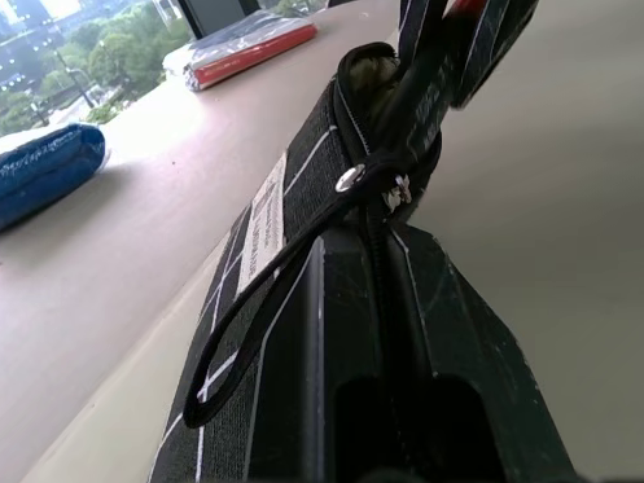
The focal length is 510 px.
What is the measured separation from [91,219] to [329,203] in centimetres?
31.7

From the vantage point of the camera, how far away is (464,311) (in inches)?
2.69

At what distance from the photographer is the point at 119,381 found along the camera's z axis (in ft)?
0.700

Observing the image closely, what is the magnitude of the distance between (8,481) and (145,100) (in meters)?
0.522

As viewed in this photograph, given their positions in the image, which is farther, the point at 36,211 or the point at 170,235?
the point at 36,211

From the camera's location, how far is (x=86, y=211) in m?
0.390

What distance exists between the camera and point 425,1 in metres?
0.153

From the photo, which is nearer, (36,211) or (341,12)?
(36,211)

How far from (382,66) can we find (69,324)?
0.208m

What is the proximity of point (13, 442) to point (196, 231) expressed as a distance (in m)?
0.133

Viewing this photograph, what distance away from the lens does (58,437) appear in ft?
0.657

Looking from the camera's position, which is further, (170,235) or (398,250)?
(170,235)

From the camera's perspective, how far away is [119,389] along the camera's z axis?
210mm

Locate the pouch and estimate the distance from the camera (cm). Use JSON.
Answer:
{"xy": [301, 294], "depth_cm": 7.1}

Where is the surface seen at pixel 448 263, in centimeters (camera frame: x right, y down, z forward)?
(1.9, 0.3, 7.5)

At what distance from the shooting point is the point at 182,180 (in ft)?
1.203

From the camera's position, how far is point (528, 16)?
0.478 ft

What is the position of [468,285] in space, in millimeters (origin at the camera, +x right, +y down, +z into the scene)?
(21, 6, 72)
